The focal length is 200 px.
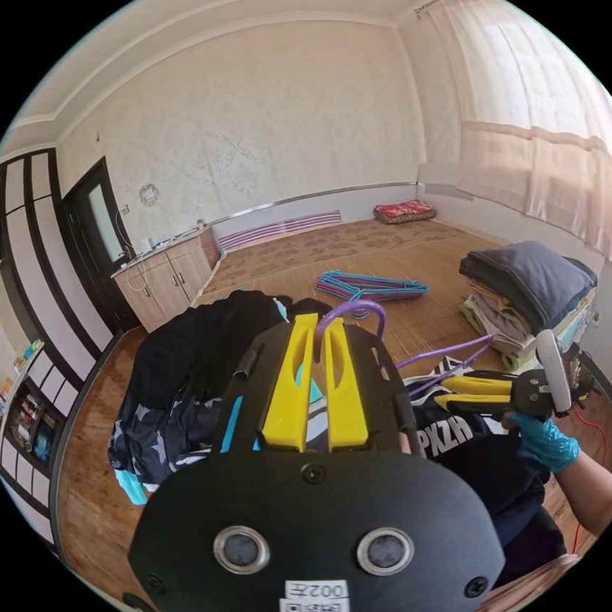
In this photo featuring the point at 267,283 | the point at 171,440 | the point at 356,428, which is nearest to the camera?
the point at 356,428

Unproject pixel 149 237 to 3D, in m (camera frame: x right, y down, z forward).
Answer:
(-1.784, -0.786, 1.842)

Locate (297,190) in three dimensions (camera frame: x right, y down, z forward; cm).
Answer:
(-10.2, -116.5, 186.4)

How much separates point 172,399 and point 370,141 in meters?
2.50

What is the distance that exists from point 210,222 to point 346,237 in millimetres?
1403

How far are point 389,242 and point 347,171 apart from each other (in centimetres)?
106.1

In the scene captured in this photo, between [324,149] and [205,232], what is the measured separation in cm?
141.0

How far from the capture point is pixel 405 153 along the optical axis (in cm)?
171.3

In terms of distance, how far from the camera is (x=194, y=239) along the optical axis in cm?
159.2

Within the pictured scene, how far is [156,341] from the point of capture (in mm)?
636

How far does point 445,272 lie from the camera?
2.774ft

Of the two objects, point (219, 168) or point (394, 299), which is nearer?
point (394, 299)

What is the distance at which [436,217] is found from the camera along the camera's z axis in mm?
1708

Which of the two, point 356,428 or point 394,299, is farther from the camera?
point 394,299

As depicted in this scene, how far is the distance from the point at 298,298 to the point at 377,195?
176.2cm

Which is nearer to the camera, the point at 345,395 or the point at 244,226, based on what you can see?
the point at 345,395

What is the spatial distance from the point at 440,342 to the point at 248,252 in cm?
173.4

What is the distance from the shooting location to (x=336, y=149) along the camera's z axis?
1.67 m

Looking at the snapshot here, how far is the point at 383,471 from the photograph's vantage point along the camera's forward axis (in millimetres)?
42

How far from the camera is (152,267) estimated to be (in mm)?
1629

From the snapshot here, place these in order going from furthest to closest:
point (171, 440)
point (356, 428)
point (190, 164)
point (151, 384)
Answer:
point (190, 164)
point (151, 384)
point (171, 440)
point (356, 428)

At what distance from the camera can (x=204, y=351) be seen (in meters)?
0.58

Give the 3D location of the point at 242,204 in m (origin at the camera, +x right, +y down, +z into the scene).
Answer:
(-0.651, -1.030, 1.868)
